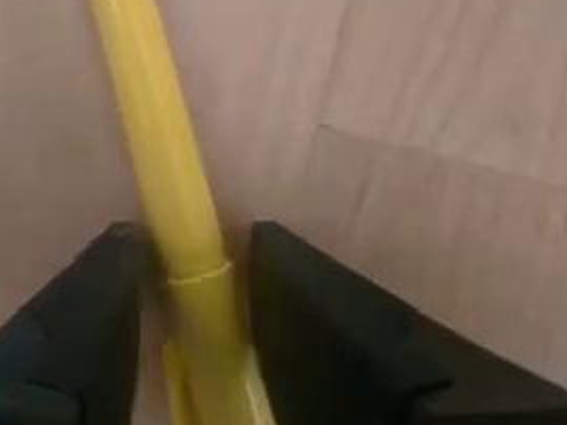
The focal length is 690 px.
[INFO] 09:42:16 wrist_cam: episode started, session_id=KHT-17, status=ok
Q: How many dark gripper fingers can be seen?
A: Two dark gripper fingers can be seen.
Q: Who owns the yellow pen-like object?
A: I can't tell from the photo who owns it.
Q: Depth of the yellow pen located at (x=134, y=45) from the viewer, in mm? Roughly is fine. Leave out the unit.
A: 93
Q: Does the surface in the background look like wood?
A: Yes, it does.
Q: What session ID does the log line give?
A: The session ID is KHT-17.
